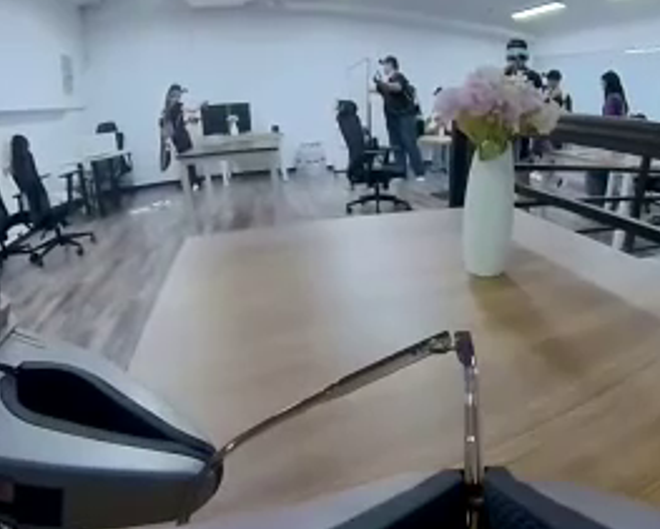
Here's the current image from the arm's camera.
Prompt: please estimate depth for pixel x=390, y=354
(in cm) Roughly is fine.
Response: 38

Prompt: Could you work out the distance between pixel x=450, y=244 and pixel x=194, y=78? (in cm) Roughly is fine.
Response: 585

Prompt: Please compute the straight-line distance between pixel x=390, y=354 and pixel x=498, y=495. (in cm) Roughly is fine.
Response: 30

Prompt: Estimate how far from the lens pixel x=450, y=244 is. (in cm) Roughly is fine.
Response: 66

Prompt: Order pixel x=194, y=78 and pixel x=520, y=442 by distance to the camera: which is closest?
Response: pixel x=520, y=442

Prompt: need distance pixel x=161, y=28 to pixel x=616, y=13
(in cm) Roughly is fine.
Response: 621

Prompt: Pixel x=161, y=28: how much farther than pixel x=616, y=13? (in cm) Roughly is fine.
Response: 167

